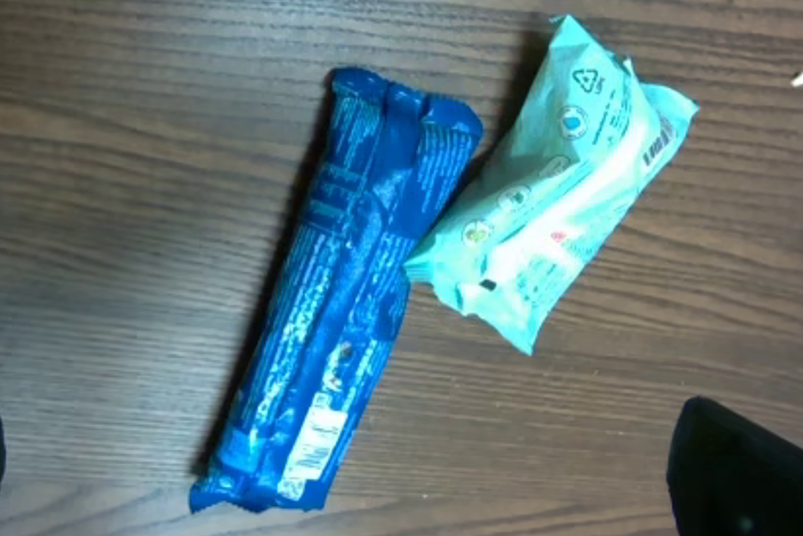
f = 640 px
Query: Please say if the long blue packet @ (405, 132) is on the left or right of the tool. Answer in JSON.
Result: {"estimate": "right"}
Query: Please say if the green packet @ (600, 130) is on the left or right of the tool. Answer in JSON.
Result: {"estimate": "right"}
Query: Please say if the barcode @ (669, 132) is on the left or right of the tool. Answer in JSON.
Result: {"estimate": "right"}
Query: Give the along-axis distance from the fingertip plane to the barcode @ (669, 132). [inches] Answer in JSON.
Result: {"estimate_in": 6.7}
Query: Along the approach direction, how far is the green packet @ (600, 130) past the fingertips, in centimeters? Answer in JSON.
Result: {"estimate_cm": 15.2}
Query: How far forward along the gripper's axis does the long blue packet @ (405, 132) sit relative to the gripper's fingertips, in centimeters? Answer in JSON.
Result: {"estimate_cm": 15.4}
